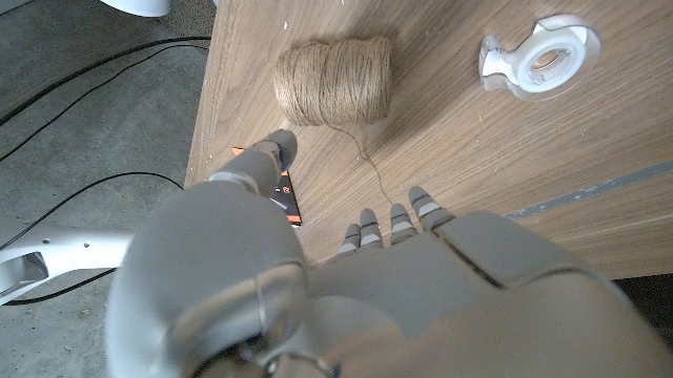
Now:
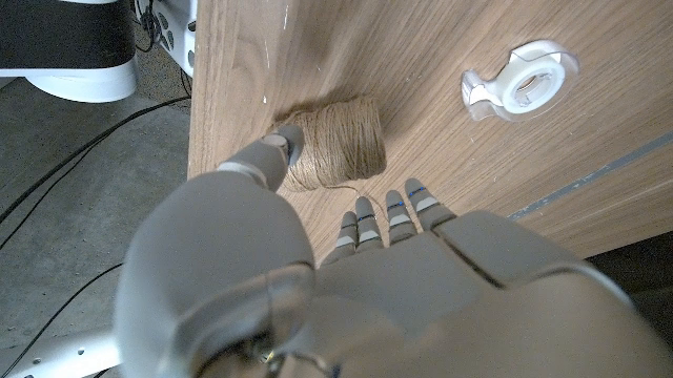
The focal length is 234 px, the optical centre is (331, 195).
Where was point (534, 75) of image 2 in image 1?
[554, 49]
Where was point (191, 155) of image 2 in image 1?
[207, 74]
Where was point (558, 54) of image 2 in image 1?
[584, 28]
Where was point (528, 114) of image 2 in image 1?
[541, 95]
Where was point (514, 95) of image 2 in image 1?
[530, 70]
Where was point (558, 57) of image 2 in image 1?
[584, 34]
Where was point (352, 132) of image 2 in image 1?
[360, 66]
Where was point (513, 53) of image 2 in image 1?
[538, 23]
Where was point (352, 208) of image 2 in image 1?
[351, 170]
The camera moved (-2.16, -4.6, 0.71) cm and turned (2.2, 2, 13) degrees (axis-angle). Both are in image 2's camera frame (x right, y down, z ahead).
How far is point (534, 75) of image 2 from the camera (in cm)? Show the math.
Match in image 1: (554, 49)
Lens distortion: small, but non-square pixels can throw off triangulation
Depth by eye ≈ 18.7 cm
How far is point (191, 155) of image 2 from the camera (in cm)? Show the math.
Match in image 1: (207, 74)
Lens distortion: small, but non-square pixels can throw off triangulation
Depth by eye ≈ 29.1 cm
